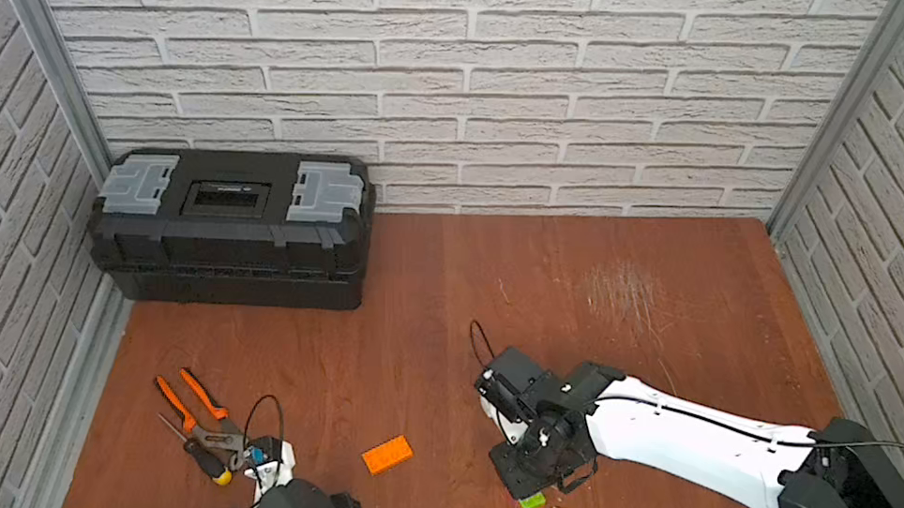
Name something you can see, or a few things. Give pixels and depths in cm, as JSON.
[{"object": "orange lego brick", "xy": [396, 450], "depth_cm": 94.7}, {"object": "black plastic toolbox", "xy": [237, 227], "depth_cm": 98.4}]
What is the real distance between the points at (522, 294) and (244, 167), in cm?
49.7
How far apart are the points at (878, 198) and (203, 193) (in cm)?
100.7
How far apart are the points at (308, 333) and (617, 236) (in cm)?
57.7
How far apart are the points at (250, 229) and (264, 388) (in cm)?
23.8
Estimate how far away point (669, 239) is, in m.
1.22
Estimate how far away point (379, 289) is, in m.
1.14
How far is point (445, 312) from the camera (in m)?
1.11
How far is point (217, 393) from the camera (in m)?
1.01
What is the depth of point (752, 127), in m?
1.11
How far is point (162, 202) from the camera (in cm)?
101.2
